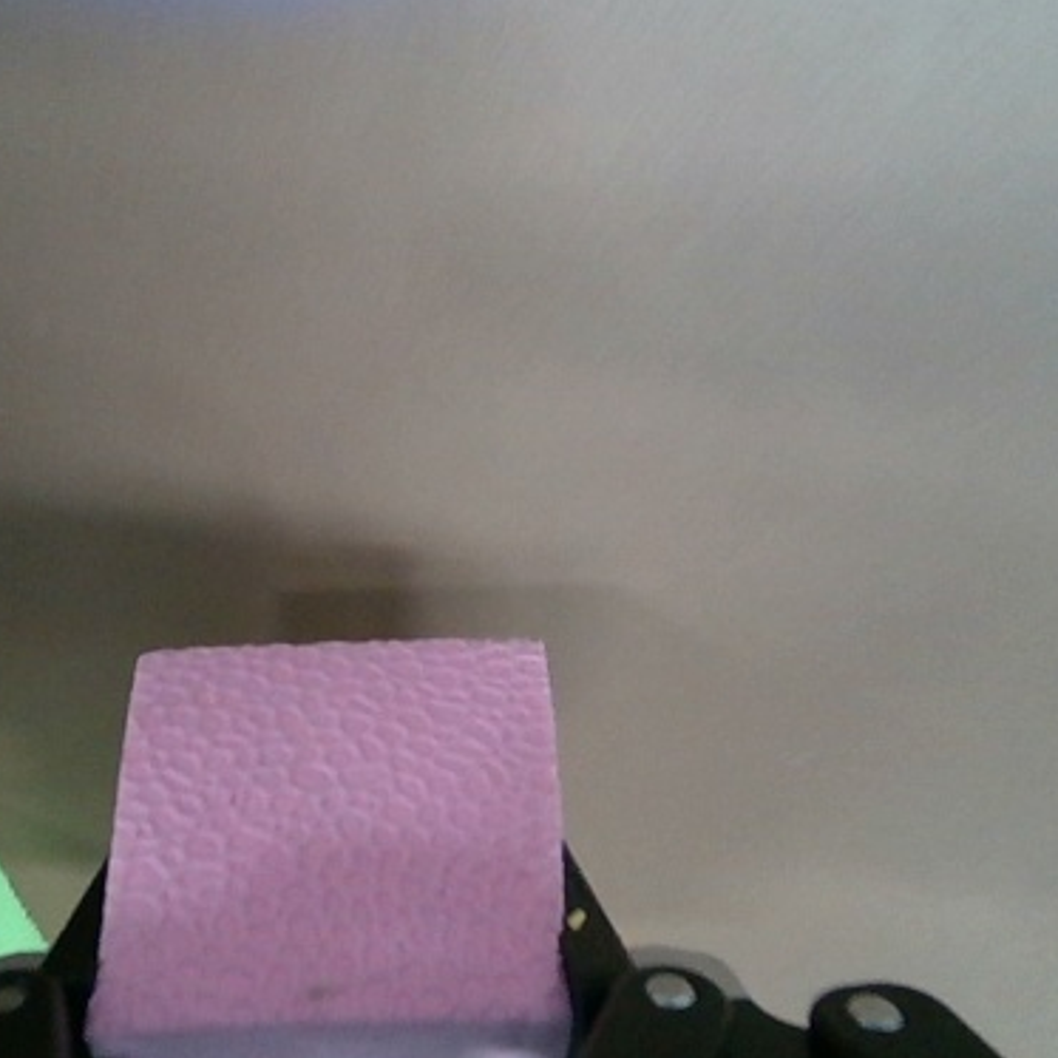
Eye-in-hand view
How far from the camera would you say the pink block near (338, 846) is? Roughly 126 mm.
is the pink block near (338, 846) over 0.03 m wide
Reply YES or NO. YES.
